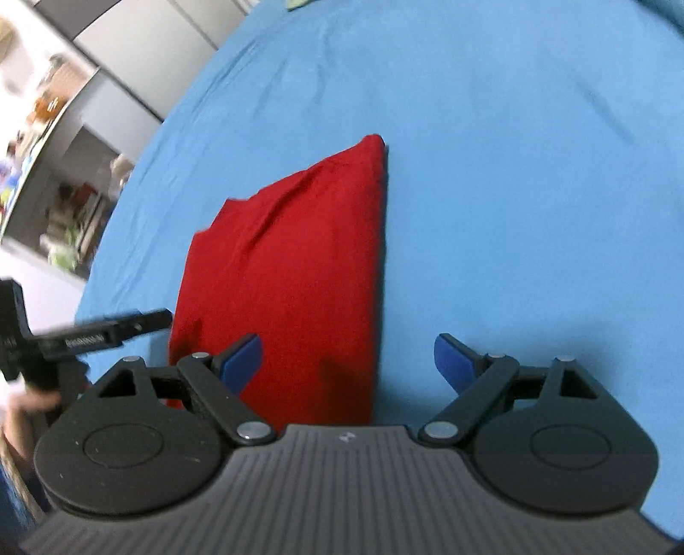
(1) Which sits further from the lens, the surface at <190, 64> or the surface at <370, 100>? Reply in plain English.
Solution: Looking at the surface at <370, 100> and the surface at <190, 64>, the one further back is the surface at <190, 64>.
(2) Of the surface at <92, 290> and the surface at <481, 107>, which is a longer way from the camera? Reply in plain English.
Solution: Comparing how far the surface at <92, 290> and the surface at <481, 107> are from the camera, the farther is the surface at <92, 290>.
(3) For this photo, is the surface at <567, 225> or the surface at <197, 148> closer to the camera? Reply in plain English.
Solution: Out of the surface at <567, 225> and the surface at <197, 148>, closest to the camera is the surface at <567, 225>.
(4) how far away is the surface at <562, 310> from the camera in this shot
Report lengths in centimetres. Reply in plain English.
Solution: The surface at <562, 310> appears at a camera distance of 18.0 cm.
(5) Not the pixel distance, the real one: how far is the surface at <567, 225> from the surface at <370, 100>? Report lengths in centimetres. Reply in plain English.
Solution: Taking depth into account, the surface at <567, 225> and the surface at <370, 100> are 29.8 cm apart.
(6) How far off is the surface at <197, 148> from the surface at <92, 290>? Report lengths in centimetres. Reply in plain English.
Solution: Measured point to point, the surface at <92, 290> and the surface at <197, 148> are 38.2 cm apart.
